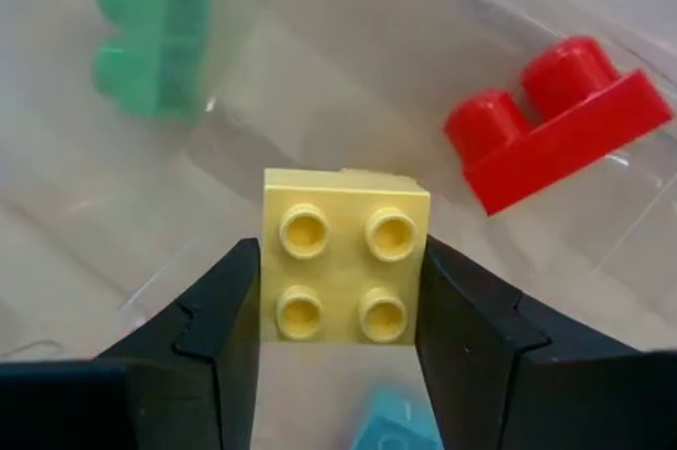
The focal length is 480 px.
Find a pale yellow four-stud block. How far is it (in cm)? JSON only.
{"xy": [345, 274], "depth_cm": 9.2}
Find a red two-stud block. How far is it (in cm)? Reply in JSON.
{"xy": [552, 119], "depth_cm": 15.6}
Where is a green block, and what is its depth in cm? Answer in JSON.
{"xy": [155, 34], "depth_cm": 19.0}
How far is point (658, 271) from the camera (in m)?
0.19
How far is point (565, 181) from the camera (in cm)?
19.1
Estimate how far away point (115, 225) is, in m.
0.25
